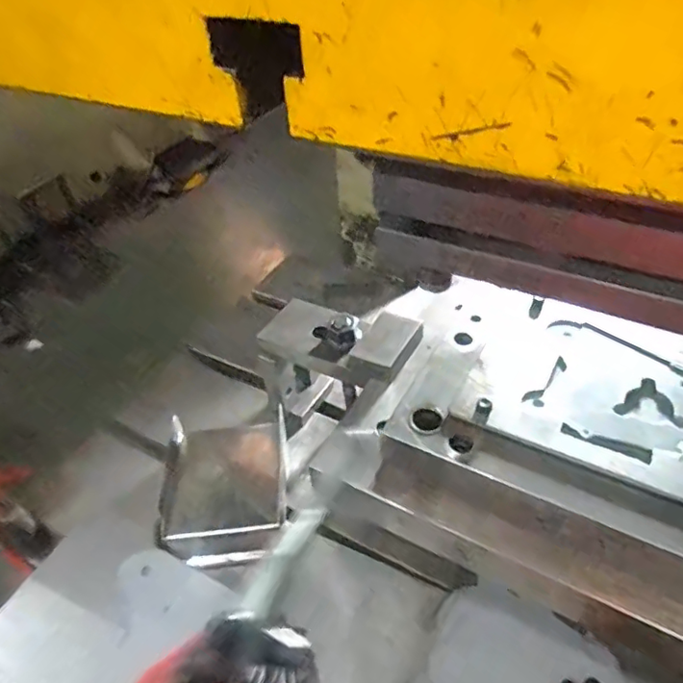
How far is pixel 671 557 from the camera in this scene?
40.2cm

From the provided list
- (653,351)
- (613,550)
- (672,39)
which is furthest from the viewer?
(653,351)

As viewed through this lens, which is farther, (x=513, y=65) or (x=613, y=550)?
(x=613, y=550)

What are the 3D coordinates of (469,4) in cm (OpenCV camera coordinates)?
(3.6, -9.4, 15.8)

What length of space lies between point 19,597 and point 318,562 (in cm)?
31.0

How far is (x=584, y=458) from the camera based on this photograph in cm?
44.7

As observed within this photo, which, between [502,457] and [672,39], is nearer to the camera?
[672,39]

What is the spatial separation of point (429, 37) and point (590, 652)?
0.544 metres

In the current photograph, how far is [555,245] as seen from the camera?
31.5 cm

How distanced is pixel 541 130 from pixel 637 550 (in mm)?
361

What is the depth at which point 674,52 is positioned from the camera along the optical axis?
141 millimetres

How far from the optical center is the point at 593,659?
1.666ft

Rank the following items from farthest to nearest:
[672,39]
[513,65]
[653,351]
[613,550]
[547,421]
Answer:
[653,351], [547,421], [613,550], [513,65], [672,39]

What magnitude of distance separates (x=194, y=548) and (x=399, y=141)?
49.5cm

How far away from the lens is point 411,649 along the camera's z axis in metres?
0.536

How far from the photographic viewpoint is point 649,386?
0.495 metres

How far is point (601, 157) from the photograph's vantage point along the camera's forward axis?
6.49 inches

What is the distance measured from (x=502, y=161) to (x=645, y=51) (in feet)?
0.156

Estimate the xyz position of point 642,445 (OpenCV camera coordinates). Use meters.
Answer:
(0.239, 0.083, 0.450)

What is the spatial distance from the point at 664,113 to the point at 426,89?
68 mm

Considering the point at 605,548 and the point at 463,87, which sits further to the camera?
the point at 605,548

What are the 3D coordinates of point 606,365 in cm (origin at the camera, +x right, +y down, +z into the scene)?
(24.2, 2.1, 51.6)

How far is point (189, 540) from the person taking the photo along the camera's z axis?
566mm
